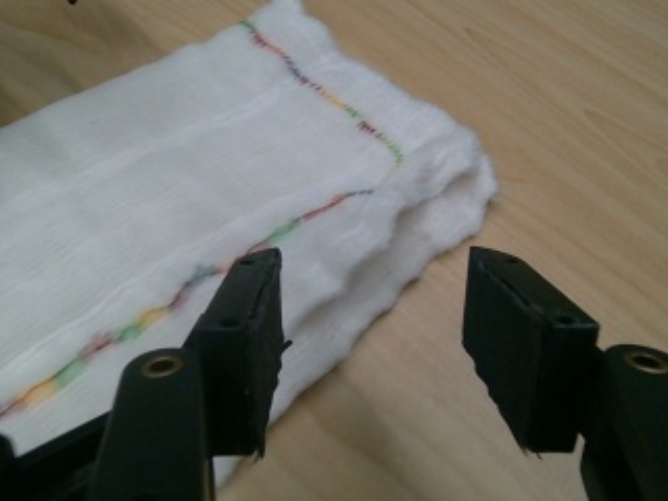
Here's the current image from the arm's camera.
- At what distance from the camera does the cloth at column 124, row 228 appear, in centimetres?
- Approximately 15.8 centimetres.
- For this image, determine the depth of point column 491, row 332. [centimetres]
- The camera is 8.4 centimetres from point column 491, row 332.
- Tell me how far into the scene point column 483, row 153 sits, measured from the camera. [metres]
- Depth: 0.191 metres.
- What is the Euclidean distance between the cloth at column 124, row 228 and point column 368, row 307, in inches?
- About 3.5 inches apart.
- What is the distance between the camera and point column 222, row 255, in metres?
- It's 0.157 metres away.
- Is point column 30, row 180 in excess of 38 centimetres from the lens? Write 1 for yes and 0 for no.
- 0
